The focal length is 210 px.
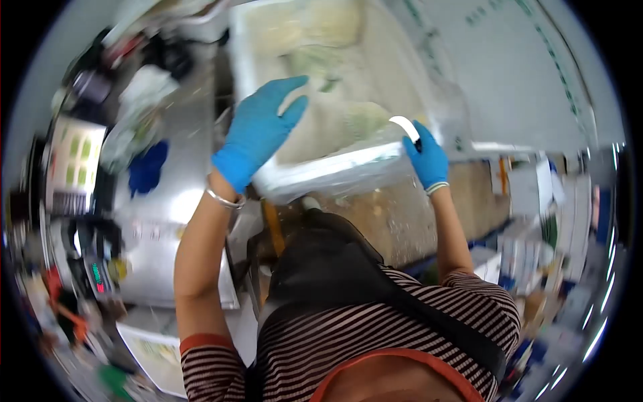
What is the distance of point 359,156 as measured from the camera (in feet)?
1.329

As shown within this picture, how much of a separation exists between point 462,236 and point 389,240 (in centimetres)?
127.4

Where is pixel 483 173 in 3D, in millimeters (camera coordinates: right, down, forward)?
(1668, -262, 1567)

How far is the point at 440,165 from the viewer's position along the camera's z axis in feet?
1.240

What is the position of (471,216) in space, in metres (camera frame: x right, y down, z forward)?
(1.428, 0.161, 1.509)

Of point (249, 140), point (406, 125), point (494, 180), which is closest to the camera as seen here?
point (249, 140)

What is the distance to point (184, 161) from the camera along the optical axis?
22.89 inches

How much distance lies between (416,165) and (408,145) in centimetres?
4.7

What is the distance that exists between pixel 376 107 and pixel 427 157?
29.3 cm

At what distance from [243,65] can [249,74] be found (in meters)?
0.025

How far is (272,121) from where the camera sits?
0.215 meters

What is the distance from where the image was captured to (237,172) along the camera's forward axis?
0.215 m

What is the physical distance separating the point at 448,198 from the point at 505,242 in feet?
7.298

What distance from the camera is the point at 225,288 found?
65.1cm

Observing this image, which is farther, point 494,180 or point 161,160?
point 494,180

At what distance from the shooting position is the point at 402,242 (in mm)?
1606

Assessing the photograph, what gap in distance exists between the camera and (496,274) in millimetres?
1183

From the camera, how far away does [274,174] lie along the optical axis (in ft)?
1.250

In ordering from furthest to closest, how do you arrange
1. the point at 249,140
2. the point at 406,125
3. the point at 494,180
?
the point at 494,180 → the point at 406,125 → the point at 249,140

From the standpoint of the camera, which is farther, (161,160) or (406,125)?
(161,160)

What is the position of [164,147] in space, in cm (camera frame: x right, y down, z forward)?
(-54.8, -18.5, 57.0)

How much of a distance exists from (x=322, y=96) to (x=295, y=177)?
390 millimetres
